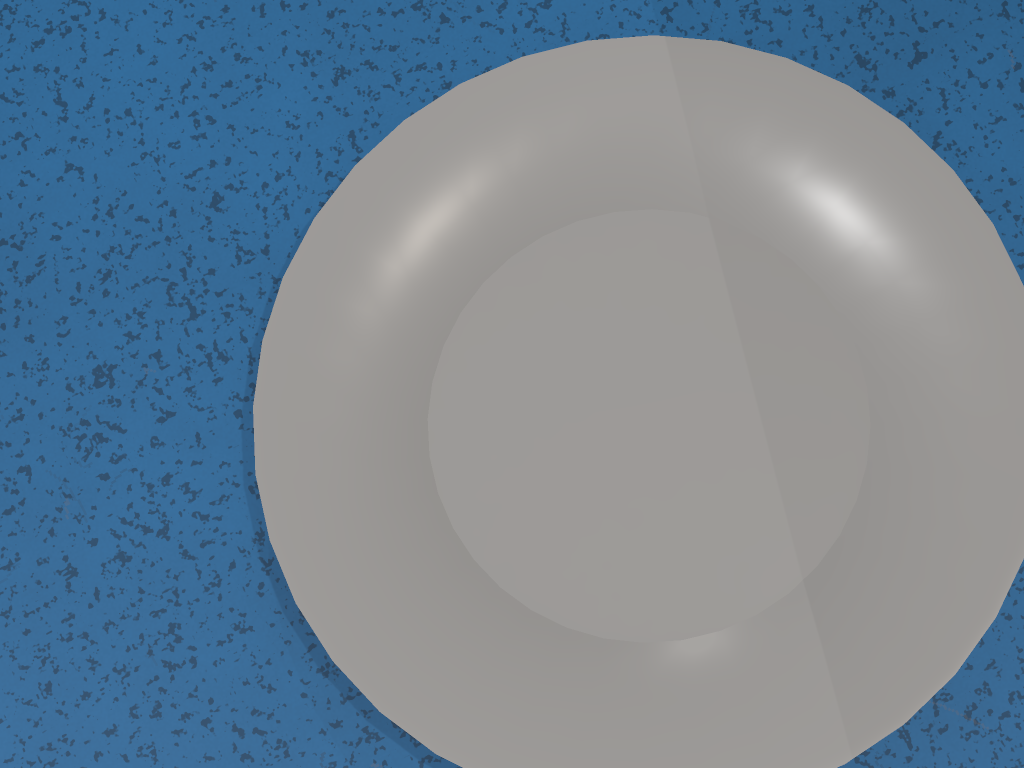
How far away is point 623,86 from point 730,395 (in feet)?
0.24

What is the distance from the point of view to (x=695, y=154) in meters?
0.61

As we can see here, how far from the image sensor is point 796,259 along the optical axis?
0.61 m

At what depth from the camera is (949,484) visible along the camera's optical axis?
593 millimetres

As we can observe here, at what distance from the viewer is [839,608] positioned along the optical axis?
591mm

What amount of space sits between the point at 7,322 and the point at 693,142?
0.538 feet

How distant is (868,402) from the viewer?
1.986 feet

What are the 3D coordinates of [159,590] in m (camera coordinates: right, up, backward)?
(-0.080, -0.047, -0.613)

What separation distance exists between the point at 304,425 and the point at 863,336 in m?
0.13

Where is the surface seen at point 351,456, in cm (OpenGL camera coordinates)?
(-3.6, -1.6, -60.5)

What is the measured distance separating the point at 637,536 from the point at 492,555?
3.3 cm

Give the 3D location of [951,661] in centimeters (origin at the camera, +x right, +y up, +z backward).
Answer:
(9.4, -5.9, -58.1)

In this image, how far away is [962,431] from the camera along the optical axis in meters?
0.59

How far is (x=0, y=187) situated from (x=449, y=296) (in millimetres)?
111

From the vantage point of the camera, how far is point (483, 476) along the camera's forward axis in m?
0.61

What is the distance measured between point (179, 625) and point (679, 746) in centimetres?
11.7

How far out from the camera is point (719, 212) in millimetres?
617

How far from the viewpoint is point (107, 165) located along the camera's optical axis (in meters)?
0.64
